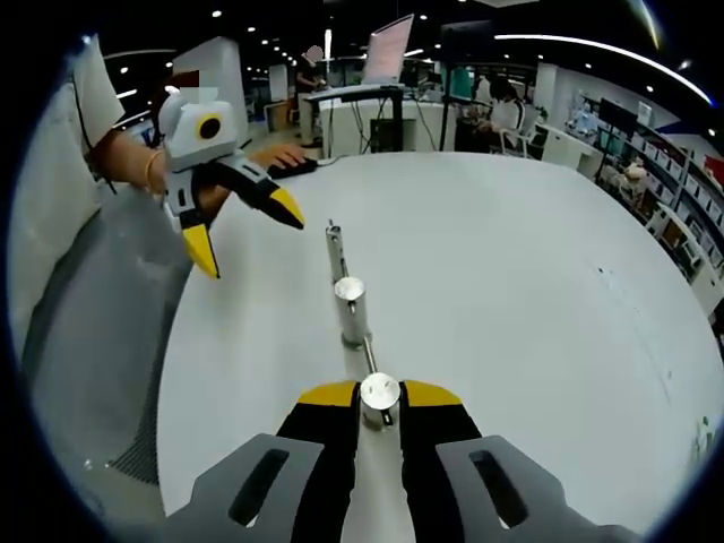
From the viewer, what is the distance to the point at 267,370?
0.173 metres

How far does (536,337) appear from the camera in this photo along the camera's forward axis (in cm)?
18.6

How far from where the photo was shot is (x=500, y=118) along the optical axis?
5.090 ft

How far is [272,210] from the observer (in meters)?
0.209

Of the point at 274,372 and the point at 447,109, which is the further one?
the point at 447,109

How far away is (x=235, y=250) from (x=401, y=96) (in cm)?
73.4

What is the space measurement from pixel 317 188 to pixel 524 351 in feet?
1.293

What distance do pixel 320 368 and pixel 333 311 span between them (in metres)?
0.056

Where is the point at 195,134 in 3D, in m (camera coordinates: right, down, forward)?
(-0.162, -0.129, 0.142)

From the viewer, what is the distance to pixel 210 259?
0.500ft

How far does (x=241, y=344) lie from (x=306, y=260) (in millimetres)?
119

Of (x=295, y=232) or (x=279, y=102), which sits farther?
(x=279, y=102)

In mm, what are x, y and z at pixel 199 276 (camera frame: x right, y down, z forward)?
(-223, 0, 249)

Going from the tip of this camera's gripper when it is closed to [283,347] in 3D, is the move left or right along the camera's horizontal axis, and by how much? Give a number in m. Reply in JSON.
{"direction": "left", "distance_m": 0.081}

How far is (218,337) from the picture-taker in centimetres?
19.1

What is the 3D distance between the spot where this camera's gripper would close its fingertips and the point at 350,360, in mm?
61

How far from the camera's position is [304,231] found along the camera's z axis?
0.305 metres

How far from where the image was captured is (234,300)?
224 millimetres

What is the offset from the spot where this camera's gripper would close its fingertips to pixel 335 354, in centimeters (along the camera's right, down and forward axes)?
(-3.5, 0.2, 6.0)

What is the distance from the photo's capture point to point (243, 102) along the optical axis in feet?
10.042

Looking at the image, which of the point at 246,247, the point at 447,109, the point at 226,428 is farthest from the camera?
the point at 447,109

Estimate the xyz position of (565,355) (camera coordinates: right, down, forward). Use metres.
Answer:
(0.187, 0.077, 0.168)

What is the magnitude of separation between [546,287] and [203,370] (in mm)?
373

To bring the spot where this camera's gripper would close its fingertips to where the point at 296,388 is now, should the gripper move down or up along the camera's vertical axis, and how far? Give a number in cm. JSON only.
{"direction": "down", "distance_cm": 2.5}

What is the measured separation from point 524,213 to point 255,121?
5906mm

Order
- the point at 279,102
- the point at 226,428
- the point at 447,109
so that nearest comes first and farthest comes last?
the point at 226,428, the point at 447,109, the point at 279,102

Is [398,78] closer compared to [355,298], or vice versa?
[355,298]
